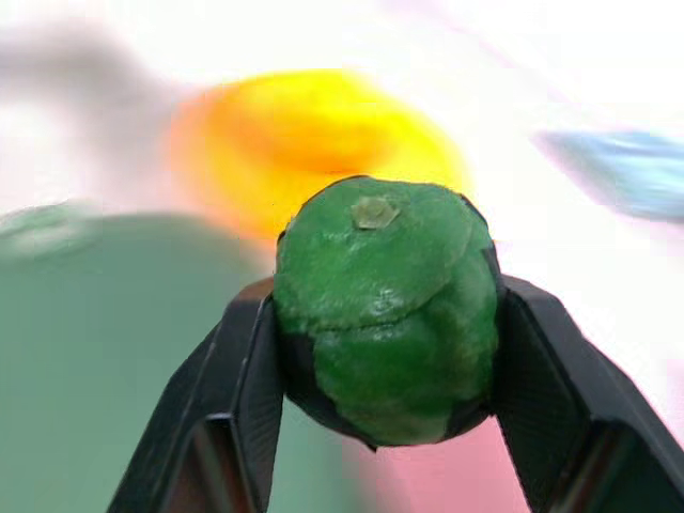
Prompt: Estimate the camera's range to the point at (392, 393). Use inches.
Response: Its depth is about 2.8 inches.

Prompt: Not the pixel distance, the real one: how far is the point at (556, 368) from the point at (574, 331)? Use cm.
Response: Around 0.8 centimeters, point to point.

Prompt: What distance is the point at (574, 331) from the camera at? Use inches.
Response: Close to 2.6 inches.

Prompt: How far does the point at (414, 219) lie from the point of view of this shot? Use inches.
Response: I'd say 2.9 inches.

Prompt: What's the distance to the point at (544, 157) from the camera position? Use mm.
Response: Approximately 362 millimeters.

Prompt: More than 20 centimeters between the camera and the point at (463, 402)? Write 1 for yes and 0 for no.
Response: 0

